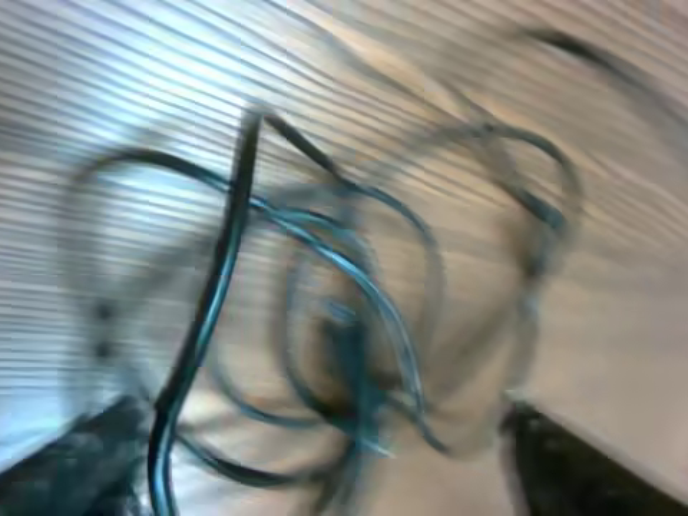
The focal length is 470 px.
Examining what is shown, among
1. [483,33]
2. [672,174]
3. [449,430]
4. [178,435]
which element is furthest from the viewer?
[672,174]

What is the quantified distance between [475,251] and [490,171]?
45 mm

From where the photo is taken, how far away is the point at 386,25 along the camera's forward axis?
8.02 inches

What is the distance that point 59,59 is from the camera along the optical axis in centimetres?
14.4

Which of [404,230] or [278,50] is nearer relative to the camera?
[278,50]

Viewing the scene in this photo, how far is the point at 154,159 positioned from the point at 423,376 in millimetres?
183

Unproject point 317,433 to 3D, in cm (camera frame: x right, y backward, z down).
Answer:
(-1.3, -23.3, 8.8)

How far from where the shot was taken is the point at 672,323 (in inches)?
17.09

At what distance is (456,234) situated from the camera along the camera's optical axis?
0.26m

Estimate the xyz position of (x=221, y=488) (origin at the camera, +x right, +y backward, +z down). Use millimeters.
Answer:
(-56, -210, 105)

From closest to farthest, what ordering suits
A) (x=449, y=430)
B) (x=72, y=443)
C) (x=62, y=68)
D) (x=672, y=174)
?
1. (x=72, y=443)
2. (x=62, y=68)
3. (x=449, y=430)
4. (x=672, y=174)

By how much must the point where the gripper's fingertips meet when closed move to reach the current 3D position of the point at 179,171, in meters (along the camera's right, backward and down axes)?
(-0.058, -0.075, -0.066)

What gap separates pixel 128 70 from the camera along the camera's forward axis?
15.4 cm

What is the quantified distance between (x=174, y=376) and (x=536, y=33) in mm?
253

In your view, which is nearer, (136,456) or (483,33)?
(136,456)

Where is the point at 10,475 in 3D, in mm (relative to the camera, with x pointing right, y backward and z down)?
(-45, -61, 29)

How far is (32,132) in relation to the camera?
14.4 centimetres

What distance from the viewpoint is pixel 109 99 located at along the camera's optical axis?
0.503 feet

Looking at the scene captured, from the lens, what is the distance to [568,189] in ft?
0.99

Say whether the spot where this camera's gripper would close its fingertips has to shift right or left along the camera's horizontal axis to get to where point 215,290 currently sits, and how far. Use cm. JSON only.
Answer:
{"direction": "left", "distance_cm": 4.9}

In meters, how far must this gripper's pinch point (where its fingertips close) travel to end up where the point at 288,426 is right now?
0.14

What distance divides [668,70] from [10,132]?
400 millimetres

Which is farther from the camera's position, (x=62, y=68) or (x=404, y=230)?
(x=404, y=230)

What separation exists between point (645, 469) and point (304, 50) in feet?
1.73

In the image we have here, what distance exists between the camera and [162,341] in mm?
181

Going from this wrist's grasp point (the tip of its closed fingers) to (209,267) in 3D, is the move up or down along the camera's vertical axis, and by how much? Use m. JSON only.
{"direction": "up", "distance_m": 0.030}

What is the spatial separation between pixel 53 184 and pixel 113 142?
2.4 centimetres
